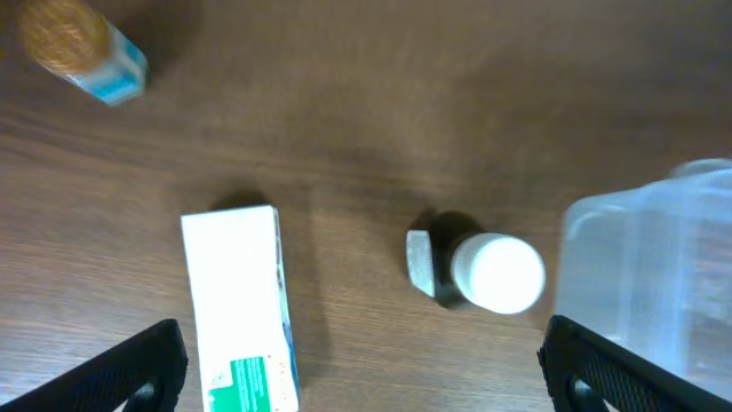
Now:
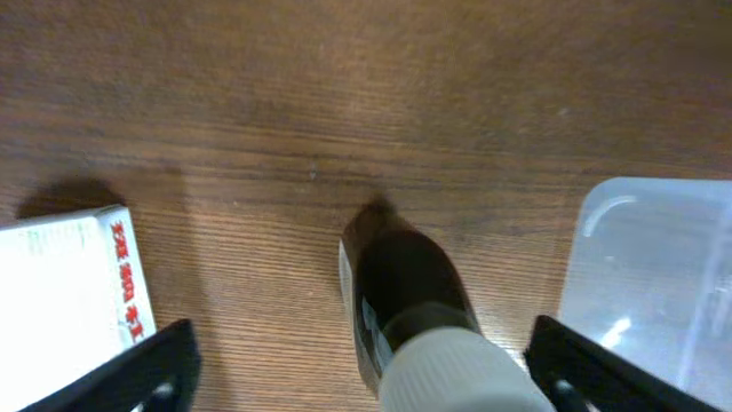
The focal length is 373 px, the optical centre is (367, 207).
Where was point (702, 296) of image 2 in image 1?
[660, 286]
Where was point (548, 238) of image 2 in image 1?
[544, 239]
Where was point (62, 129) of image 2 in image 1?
[241, 161]
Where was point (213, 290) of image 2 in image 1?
[322, 266]
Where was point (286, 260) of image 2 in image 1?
[371, 247]
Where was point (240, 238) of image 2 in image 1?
[342, 232]
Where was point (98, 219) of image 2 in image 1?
[270, 210]
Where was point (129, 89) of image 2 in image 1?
[282, 138]
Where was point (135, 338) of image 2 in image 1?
[280, 292]
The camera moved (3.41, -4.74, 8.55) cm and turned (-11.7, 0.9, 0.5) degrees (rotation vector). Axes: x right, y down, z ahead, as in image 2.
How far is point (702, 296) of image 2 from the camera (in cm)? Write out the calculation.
Same point in image 1: (660, 286)
Lens distortion: small
With the camera's turn undone = (660, 286) rotated by (11.7, -0.9, -0.5) degrees = (645, 206)
Disparity in y = 206 − 296 = -90 px
Pixels from centre = 206 − 207 = -1 px
Depth = (focal length × move down − pixels from centre × move ahead) ÷ disparity = (373 × (-4.74) − (-1) × 8.55) ÷ (-90) = (-1768.02 − (-8.55)) ÷ (-90) = -1759.47 ÷ (-90) = 19.5 cm
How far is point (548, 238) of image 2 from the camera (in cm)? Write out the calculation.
Same point in image 1: (544, 239)
Lens distortion: small
With the camera's turn undone = (544, 239) rotated by (11.7, -0.9, -0.5) degrees = (537, 161)
Disparity in y = 161 − 238 = -77 px
Pixels from centre = 161 − 207 = -46 px
Depth = (focal length × move down − pixels from centre × move ahead) ÷ disparity = (373 × (-4.74) − (-46) × 8.55) ÷ (-77) = (-1768.02 − (-393.3)) ÷ (-77) = -1374.72 ÷ (-77) = 17.9 cm
